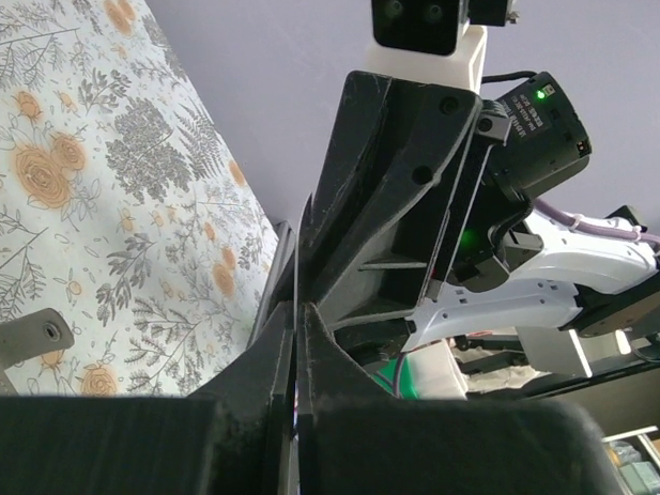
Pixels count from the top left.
| farther object (point 93,402 | point 112,284) | point 112,284 |
| farther object (point 127,385 | point 111,161) | point 111,161 |
| farther object (point 6,192 | point 608,324) | point 608,324 |
| point 627,176 depth (from camera) (inches) | 28.0 |
| measured distance point 127,385 to point 112,284 (inches) | 2.8 |
